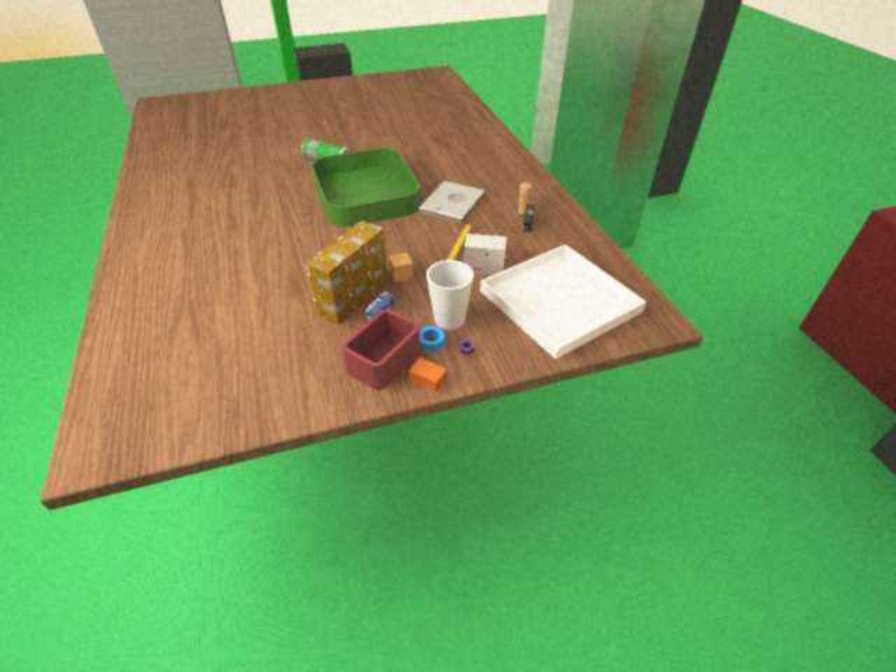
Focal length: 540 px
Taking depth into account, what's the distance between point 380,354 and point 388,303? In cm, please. 13
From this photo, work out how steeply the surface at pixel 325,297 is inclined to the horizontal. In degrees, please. 90
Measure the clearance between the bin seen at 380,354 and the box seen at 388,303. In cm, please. 4
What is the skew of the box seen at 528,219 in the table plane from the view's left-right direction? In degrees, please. 79
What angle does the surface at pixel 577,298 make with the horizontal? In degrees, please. 0
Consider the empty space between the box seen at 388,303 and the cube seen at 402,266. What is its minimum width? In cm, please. 6
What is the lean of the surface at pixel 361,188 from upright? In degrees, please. 90
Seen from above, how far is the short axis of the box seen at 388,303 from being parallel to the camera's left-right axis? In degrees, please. 29
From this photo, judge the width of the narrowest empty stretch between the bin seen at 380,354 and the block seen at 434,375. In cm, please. 2
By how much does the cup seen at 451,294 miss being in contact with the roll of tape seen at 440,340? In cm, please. 2
